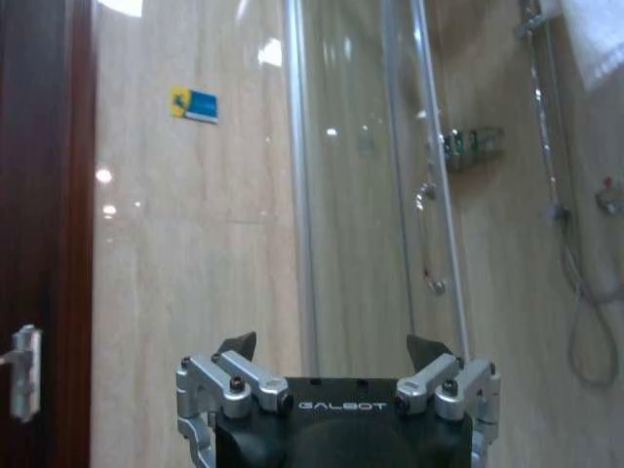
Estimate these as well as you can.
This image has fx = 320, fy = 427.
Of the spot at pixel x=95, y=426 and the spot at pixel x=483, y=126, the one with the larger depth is the spot at pixel x=483, y=126.
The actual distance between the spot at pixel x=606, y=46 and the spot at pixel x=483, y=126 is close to 38.3 inches.
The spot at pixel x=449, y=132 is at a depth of 55.4 inches.
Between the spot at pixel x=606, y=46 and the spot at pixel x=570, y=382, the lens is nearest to the spot at pixel x=606, y=46.
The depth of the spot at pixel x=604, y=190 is 39.8 inches.
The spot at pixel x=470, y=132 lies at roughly 52.8 inches from the camera.
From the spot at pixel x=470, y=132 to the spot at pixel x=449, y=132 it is 3.6 inches.
